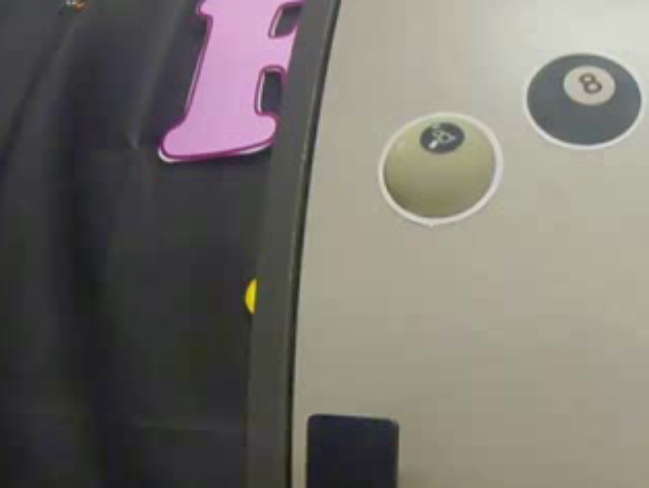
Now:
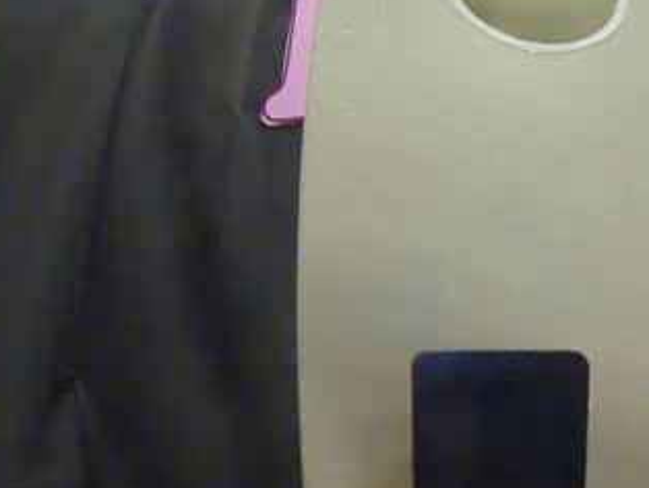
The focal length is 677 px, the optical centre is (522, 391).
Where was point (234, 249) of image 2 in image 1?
[112, 293]
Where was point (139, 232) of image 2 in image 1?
[21, 270]
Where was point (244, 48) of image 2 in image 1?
[150, 78]
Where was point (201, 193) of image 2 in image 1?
[84, 233]
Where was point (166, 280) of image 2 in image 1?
[43, 321]
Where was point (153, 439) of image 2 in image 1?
[24, 487]
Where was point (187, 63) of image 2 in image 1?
[91, 89]
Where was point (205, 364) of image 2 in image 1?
[76, 412]
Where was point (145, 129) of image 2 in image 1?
[38, 162]
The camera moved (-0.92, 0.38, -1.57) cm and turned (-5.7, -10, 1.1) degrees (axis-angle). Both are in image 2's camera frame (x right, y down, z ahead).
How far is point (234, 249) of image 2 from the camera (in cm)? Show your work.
Match in image 1: (112, 293)
Lens distortion: too large to triangulate
Estimated depth: about 81.1 cm
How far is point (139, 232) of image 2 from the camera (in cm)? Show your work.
Match in image 1: (21, 270)
Lens distortion: too large to triangulate
Estimated depth: about 83.9 cm
